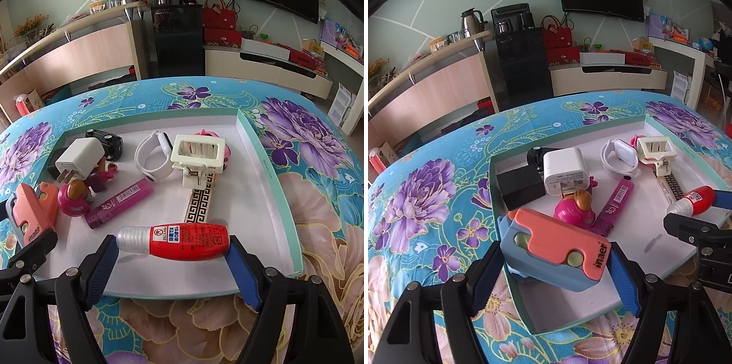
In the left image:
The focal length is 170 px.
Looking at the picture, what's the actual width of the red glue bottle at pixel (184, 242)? Approximately 2.4 centimeters.
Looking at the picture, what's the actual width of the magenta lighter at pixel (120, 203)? Approximately 2.0 centimeters.
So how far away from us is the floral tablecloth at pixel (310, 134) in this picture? Roughly 22.2 centimeters from the viewpoint.
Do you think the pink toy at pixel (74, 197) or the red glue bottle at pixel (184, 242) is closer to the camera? The closer one is the red glue bottle.
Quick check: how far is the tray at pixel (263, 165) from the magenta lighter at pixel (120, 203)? ~16.6 centimeters
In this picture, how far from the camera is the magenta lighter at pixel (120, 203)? It's 17.4 centimeters away.
